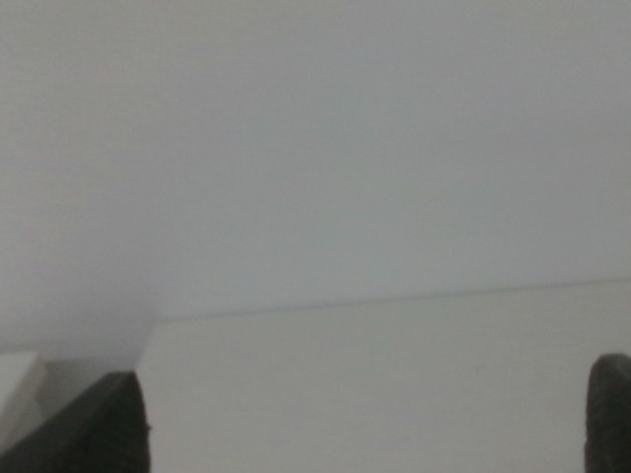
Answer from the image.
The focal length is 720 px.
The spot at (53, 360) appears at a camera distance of 75 cm.
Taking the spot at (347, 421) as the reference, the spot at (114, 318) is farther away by 16 cm.
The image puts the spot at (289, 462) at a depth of 53 cm.
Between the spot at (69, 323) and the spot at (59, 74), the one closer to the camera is the spot at (59, 74).
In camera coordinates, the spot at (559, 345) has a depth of 60 cm.
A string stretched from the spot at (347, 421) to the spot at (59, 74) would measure 37 cm.
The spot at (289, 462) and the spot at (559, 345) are 25 cm apart.
